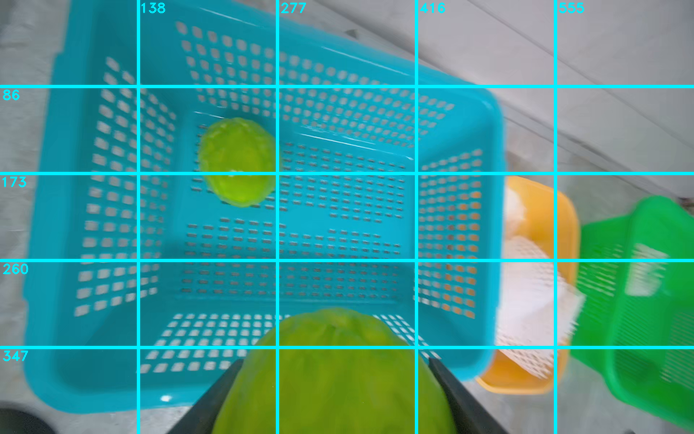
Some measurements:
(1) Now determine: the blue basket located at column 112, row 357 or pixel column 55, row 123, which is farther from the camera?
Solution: the blue basket located at column 112, row 357
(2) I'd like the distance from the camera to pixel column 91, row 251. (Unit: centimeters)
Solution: 15.8 cm
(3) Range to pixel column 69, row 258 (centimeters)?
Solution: 14.2 cm
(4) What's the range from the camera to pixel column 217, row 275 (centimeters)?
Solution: 24.9 cm
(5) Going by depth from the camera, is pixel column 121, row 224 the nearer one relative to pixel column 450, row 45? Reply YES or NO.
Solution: YES
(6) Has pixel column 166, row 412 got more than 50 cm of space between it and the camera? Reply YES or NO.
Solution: NO
